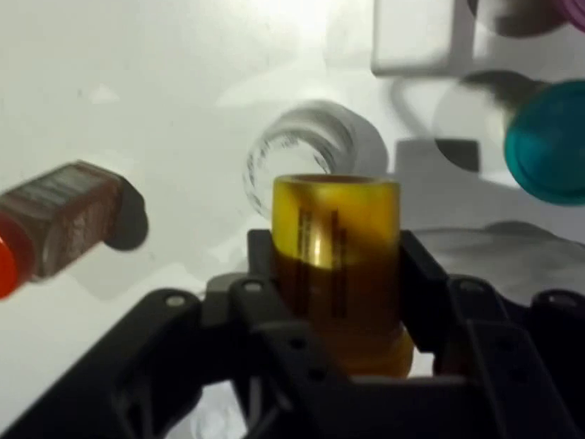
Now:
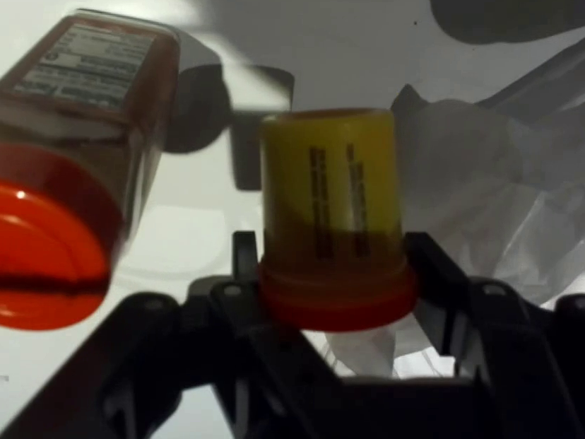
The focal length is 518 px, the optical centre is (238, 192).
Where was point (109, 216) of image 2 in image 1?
[27, 253]
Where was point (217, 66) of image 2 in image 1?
[142, 203]
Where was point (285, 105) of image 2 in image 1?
[175, 233]
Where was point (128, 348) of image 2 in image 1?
on the gripper
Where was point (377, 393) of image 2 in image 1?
on the gripper
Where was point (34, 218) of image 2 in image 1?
out of view
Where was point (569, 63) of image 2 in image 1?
hidden
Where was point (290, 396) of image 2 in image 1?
on the gripper
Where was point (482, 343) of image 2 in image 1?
on the gripper
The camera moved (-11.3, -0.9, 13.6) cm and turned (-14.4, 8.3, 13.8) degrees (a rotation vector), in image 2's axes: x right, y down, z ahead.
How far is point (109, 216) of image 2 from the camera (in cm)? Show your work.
In image 1: (27, 253)
Lens distortion: small
Without the rotation = (27, 253) rotated by (14.4, -8.3, -13.8) degrees = (-57, 184)
Shift in x = -57 - 109 = -166 px
Pixels from centre = -57 - 238 = -295 px
Depth = (focal length * move right - pixels from centre * move ahead) / shift = (518 * (-11.3) - (-295) * 13.6) / (-166) = (-5853.4 - (-4012)) / (-166) = -1841.4 / (-166) = 11.1 cm
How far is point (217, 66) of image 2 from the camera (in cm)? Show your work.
In image 1: (142, 203)
Lens distortion: small
Without the rotation = (142, 203) rotated by (14.4, -8.3, -13.8) degrees = (49, 103)
Shift in x = 49 - 217 = -168 px
Pixels from centre = 49 - 238 = -189 px
Depth = (focal length * move right - pixels from centre * move ahead) / shift = (518 * (-11.3) - (-189) * 13.6) / (-168) = (-5853.4 - (-2570.4)) / (-168) = -3283 / (-168) = 19.5 cm
